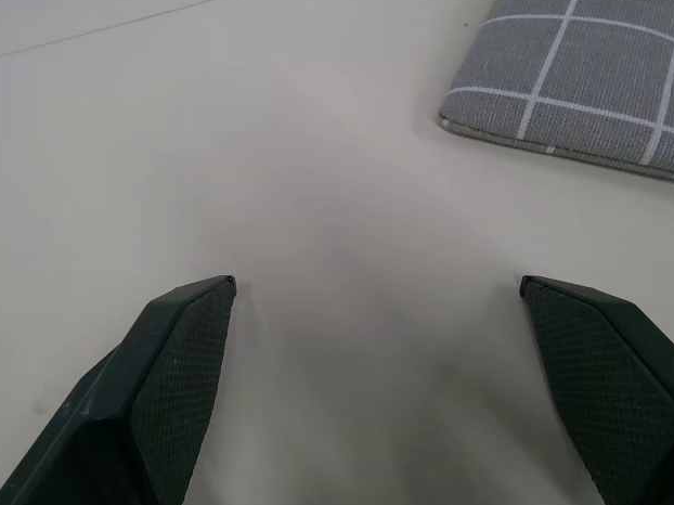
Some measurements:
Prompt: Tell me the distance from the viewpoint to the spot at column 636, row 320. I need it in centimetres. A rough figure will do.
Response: ~7cm.

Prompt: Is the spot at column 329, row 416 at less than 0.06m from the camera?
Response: No.

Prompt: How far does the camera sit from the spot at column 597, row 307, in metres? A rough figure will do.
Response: ~0.07m.

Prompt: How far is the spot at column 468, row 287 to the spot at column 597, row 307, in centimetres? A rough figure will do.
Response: ~3cm.

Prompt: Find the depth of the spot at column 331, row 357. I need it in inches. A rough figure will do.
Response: ~4in.

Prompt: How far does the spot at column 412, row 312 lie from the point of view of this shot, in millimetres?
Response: ~101mm.

